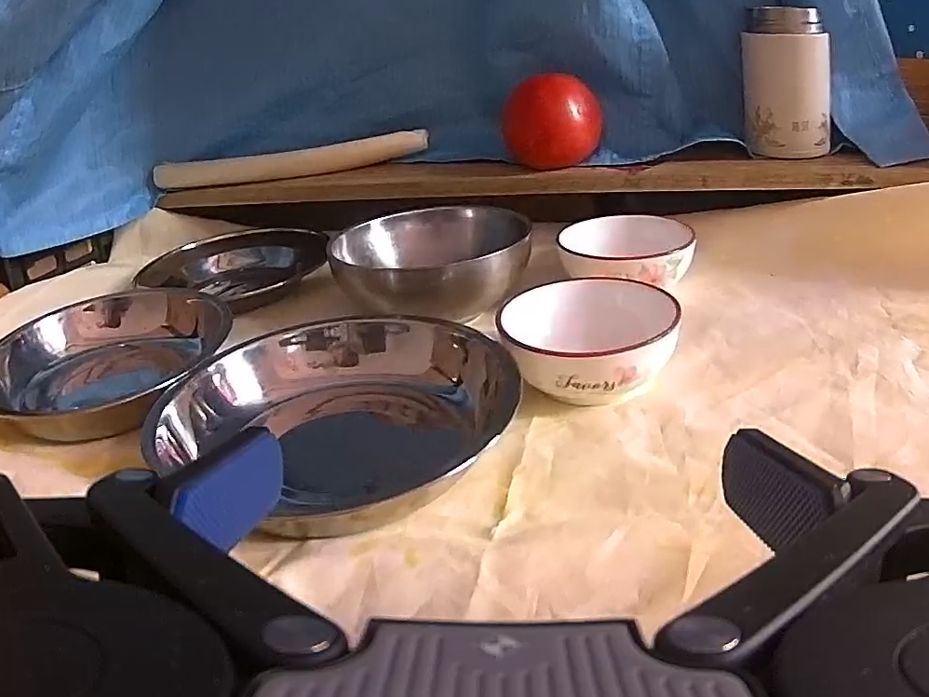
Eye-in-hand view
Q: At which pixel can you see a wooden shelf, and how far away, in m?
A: (587, 180), 0.47 metres
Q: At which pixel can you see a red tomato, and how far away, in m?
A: (552, 121), 0.47 metres
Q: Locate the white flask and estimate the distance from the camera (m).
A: (785, 84), 0.45 metres
